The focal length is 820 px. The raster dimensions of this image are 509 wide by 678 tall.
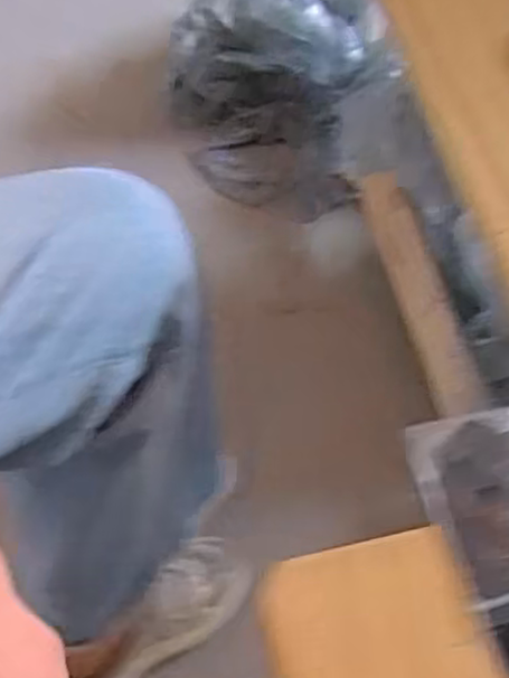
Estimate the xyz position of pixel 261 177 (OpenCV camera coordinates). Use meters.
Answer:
(0.011, -0.233, 1.186)

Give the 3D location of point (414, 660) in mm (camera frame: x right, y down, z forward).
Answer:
(70, 140, 350)

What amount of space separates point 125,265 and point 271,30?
792 millimetres

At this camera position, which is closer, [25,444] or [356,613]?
[356,613]

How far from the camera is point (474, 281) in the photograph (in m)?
0.923

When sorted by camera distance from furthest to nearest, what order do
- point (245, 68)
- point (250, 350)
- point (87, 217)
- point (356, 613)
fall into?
point (245, 68), point (250, 350), point (87, 217), point (356, 613)

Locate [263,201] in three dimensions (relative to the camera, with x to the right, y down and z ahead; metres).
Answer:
(0.014, -0.195, 1.167)

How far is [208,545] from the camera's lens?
867 mm

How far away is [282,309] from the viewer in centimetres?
106.6

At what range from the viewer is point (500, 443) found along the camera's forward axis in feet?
1.319

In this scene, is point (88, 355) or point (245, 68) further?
point (245, 68)

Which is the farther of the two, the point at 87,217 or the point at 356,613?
the point at 87,217

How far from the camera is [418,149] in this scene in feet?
2.879

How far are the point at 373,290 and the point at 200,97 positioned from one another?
42.3 cm

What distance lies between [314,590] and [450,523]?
72 mm

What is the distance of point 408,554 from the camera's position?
0.372m

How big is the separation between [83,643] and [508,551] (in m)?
0.461

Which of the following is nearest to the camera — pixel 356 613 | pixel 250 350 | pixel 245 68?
pixel 356 613

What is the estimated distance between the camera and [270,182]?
3.872ft

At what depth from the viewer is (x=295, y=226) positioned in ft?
3.755

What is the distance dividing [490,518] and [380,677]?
9.0cm

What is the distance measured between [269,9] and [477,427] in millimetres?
913

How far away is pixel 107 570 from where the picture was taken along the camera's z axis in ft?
2.353
